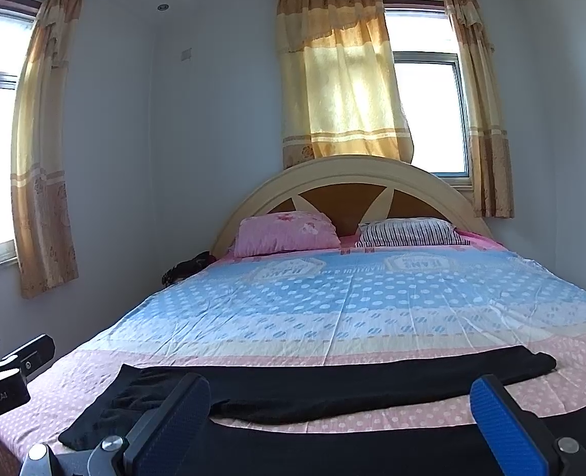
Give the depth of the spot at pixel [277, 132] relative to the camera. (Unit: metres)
I'd estimate 2.092 metres.

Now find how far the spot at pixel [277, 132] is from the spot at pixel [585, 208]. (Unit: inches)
About 82.2 inches, straight-line.

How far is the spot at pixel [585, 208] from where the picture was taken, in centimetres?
That's 128.4 centimetres.

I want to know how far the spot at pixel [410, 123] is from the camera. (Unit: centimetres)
I'd estimate 196.8 centimetres.

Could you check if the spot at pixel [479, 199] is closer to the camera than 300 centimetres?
yes

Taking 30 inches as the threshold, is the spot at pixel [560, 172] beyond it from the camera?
yes

